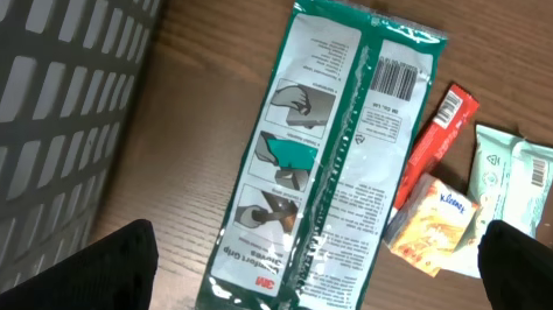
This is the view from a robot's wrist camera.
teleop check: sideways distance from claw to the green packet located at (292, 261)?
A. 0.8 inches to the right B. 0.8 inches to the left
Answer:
B. 0.8 inches to the left
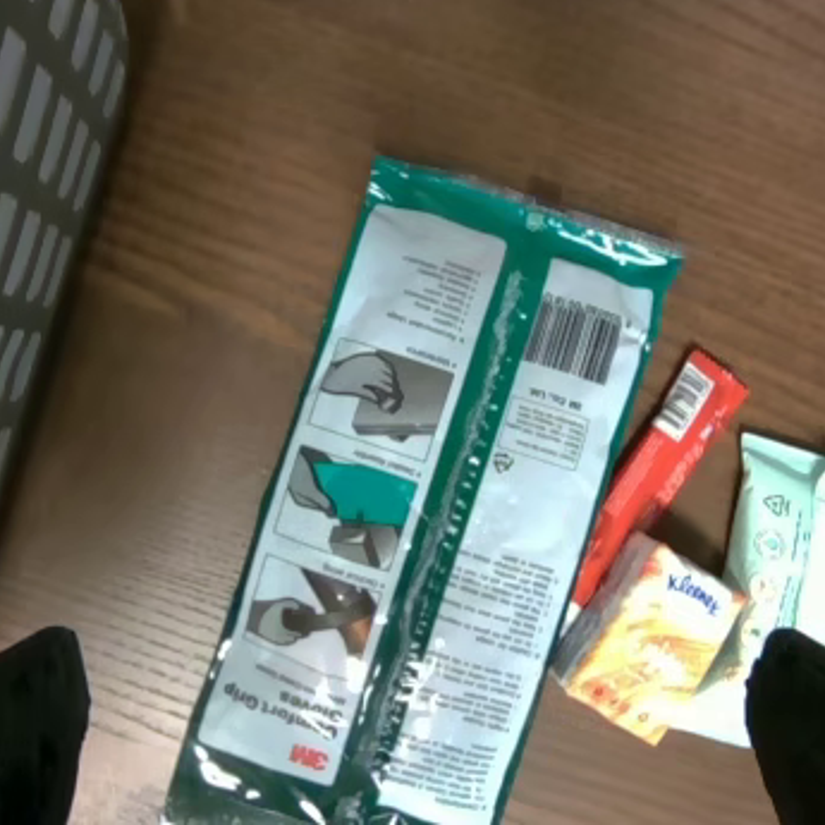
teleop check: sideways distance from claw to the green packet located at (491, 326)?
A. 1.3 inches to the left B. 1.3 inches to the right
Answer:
B. 1.3 inches to the right
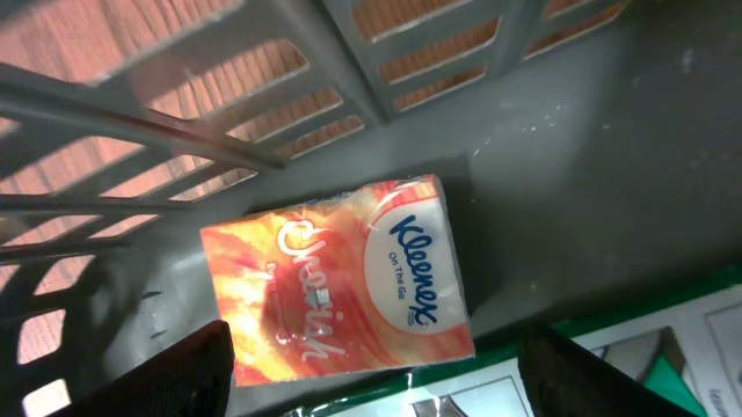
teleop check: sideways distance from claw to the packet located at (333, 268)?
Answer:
0.4 inches to the left.
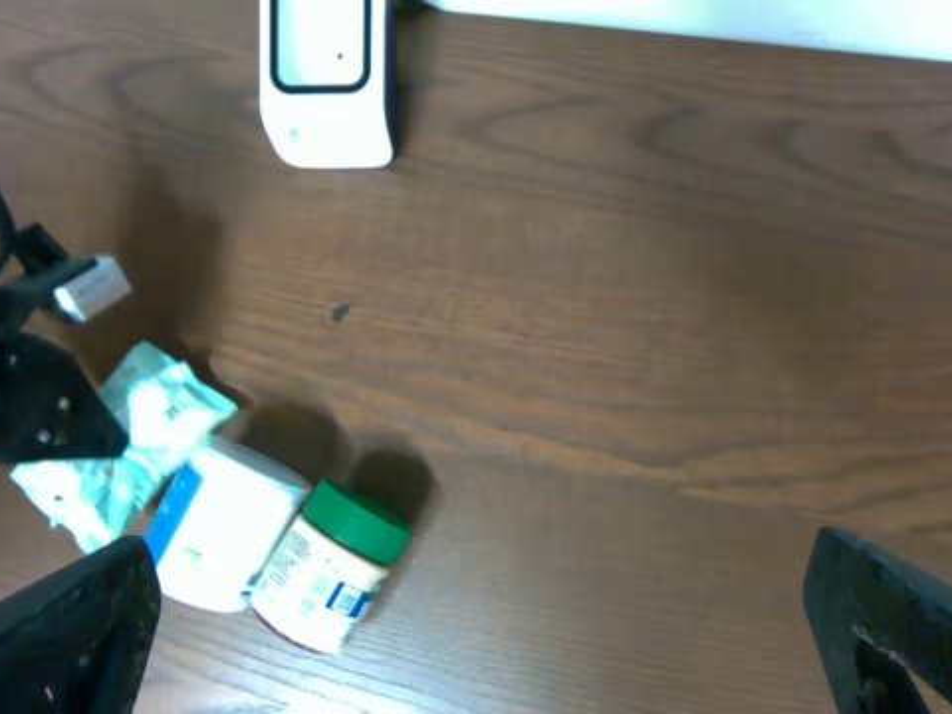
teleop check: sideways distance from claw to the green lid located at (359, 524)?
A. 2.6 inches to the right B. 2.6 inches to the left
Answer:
B. 2.6 inches to the left
